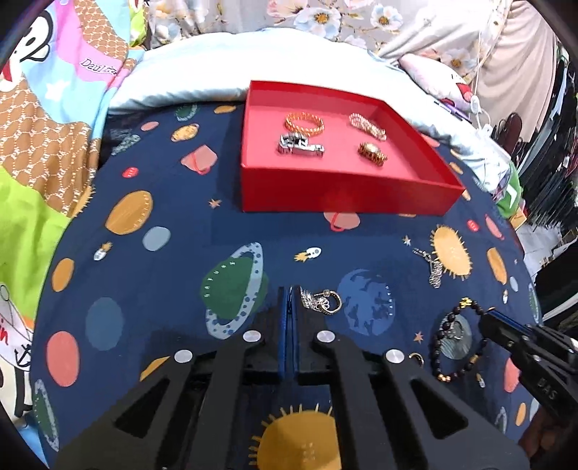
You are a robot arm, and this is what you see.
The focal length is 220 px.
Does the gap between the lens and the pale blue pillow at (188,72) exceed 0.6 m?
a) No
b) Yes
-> a
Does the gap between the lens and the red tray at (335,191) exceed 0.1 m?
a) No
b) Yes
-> b
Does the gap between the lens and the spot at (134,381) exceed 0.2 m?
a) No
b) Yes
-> a
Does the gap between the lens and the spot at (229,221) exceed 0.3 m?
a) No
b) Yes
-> a
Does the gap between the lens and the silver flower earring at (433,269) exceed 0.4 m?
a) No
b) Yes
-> a
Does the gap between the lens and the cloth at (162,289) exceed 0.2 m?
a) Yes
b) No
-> b
